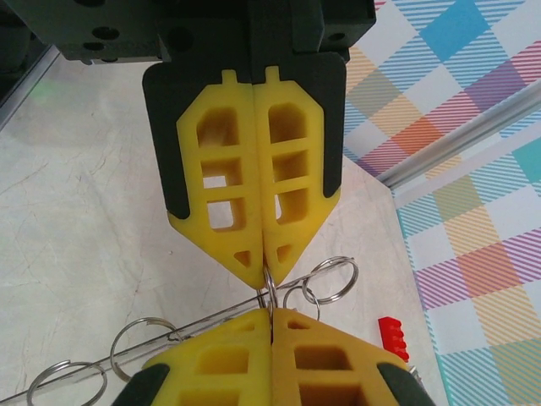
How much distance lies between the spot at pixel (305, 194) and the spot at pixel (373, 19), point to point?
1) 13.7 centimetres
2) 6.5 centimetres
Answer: 2
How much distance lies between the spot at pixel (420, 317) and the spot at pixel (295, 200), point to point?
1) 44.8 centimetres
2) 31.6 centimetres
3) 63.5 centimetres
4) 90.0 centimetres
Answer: 3
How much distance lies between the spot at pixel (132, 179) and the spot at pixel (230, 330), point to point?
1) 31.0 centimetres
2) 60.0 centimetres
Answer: 1
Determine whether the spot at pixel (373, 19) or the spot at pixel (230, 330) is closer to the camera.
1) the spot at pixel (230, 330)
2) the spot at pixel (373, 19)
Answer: 1
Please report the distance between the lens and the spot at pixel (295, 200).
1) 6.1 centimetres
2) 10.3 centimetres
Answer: 2
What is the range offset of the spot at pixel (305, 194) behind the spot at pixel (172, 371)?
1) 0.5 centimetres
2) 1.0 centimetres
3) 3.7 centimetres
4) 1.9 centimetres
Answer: 3
